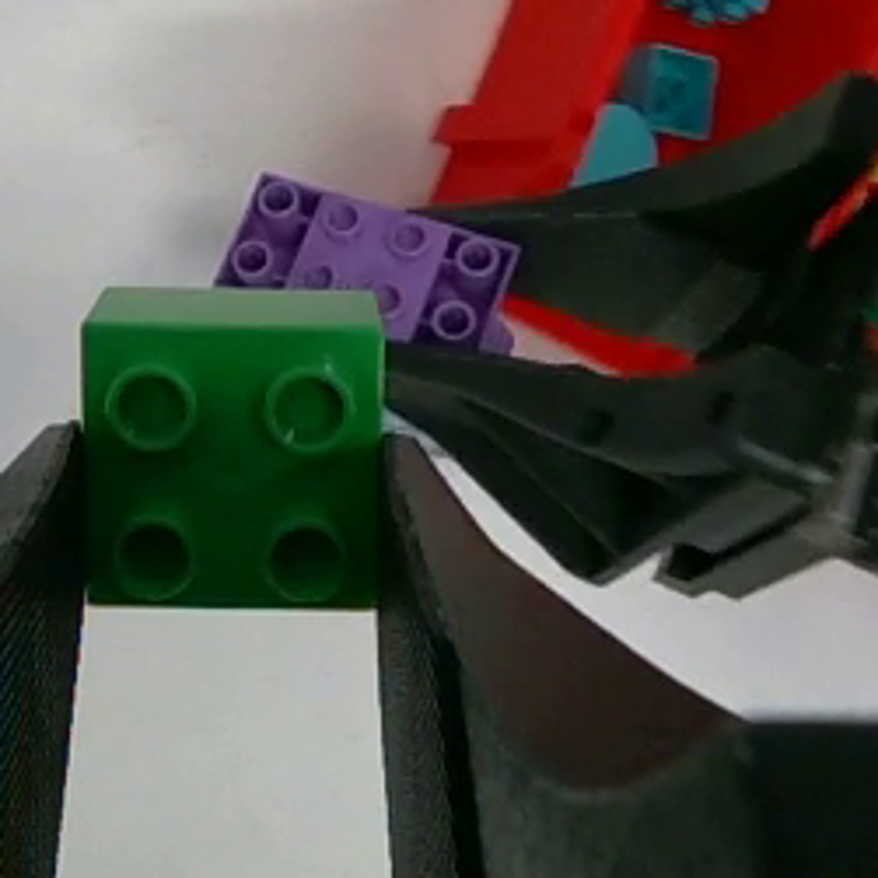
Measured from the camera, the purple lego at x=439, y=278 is 12 inches away.
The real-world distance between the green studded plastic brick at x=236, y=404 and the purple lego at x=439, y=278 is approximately 7 inches.
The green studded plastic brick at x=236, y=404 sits 5 inches from the camera.
